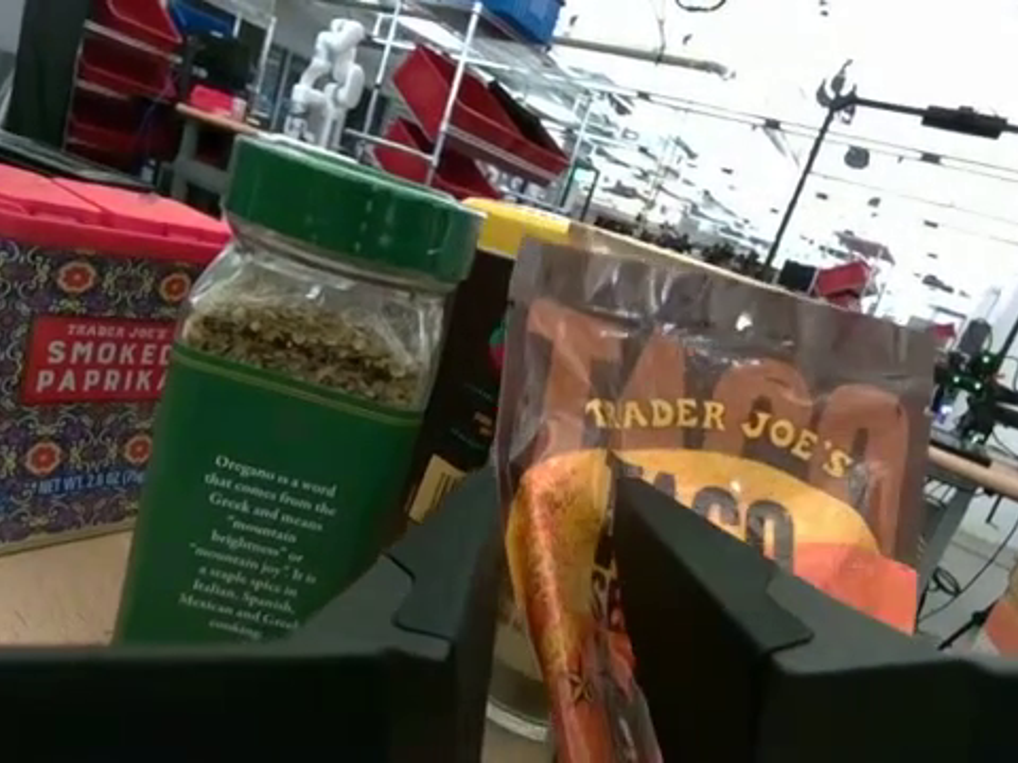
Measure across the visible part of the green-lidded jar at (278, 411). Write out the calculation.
Physical span ≈ 4.2 cm
Endpoints: (165, 380), (412, 449)
Span in pixels = sqrt((412 - 165)^2 + (449 - 380)^2) = 256 px
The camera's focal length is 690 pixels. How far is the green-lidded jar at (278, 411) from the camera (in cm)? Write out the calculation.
Depth = focal length * physical span / span in pixels = 690 * 4.2 / 256 = 11.3 cm
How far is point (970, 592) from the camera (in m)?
2.328
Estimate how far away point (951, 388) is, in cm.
217.4
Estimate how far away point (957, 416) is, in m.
2.143
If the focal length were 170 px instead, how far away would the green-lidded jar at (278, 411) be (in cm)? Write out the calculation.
Depth = focal length * physical span / span in pixels = 170 * 4.2 / 256 = 2.8 cm
